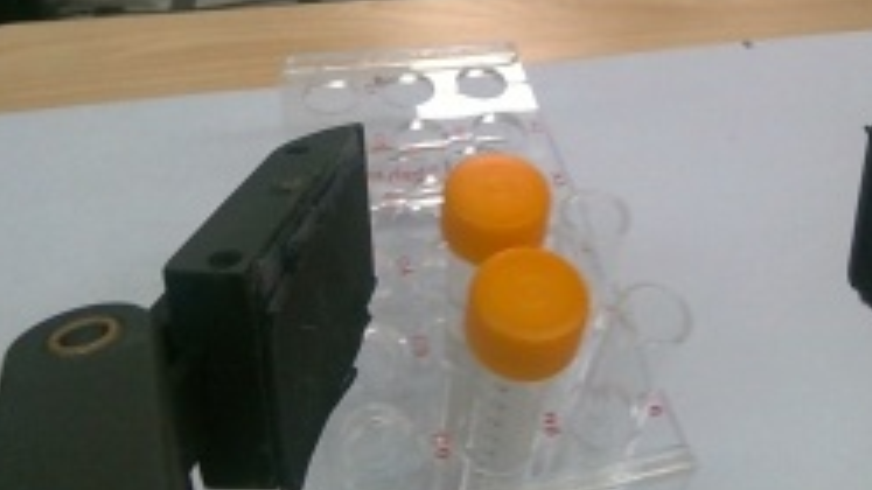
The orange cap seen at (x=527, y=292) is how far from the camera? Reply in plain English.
The z-distance from the camera to the orange cap seen at (x=527, y=292) is 12.7 centimeters.

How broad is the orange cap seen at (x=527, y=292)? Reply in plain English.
The breadth of the orange cap seen at (x=527, y=292) is about 2.0 centimeters.

